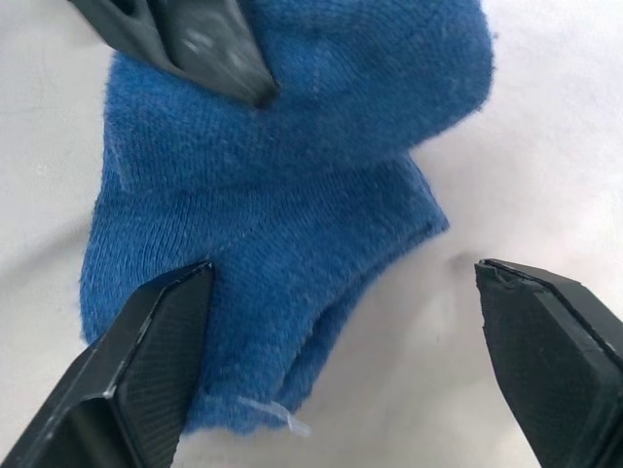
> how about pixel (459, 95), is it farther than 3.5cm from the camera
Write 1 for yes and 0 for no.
1
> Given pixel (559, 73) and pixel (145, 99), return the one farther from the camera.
pixel (559, 73)
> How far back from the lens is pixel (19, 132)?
11.4cm
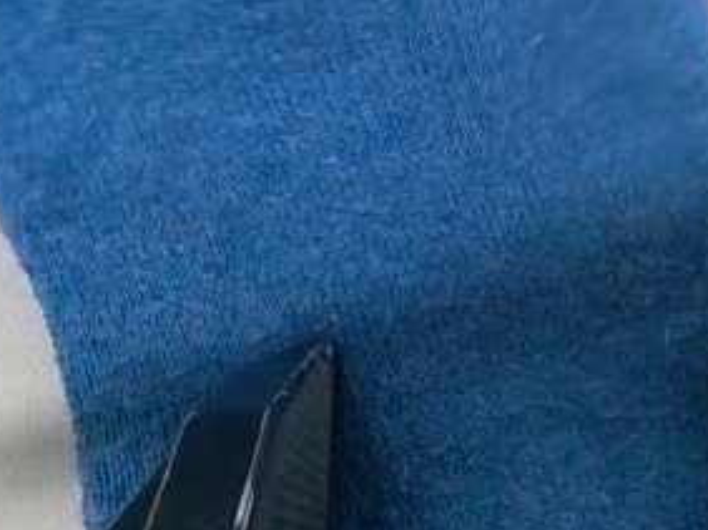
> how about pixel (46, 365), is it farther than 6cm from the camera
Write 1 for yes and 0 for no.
1
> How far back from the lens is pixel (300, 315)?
9.8cm
